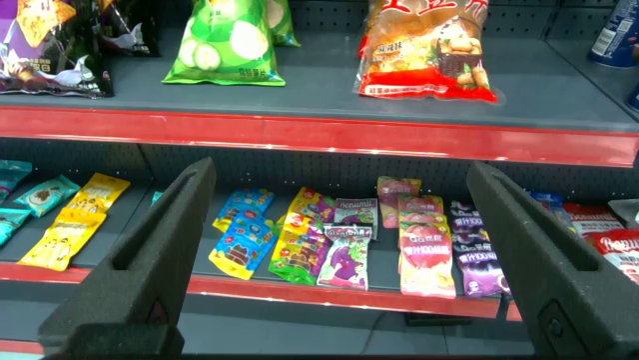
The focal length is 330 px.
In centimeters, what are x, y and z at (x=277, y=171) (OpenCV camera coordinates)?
(-11.1, -4.0, 86.1)

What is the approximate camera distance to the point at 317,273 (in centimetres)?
68.3

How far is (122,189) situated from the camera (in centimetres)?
85.4

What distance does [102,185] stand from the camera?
0.856 m

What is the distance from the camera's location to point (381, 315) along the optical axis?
996 millimetres

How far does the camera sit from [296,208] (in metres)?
0.798

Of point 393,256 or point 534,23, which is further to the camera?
point 393,256

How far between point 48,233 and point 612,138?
109.5 centimetres

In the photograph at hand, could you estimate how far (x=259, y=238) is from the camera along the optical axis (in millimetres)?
736

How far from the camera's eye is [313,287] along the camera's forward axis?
670 mm

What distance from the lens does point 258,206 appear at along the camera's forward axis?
80.0 centimetres

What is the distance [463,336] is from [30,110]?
1113 millimetres

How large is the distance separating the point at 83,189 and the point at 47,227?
12.3 cm

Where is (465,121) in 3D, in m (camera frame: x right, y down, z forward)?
(0.173, -0.077, 0.384)

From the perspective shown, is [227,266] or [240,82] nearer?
[240,82]

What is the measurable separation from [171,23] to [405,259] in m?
0.657

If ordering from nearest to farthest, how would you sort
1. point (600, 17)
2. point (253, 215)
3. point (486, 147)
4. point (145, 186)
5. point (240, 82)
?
point (486, 147) → point (240, 82) → point (600, 17) → point (253, 215) → point (145, 186)

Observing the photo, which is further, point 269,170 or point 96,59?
point 269,170

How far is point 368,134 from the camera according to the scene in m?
0.392

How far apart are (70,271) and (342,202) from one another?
0.652 metres

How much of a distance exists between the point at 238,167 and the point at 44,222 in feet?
1.683

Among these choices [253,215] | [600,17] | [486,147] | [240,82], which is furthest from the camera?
[253,215]

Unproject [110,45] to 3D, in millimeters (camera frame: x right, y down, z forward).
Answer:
(-328, -222, 508)
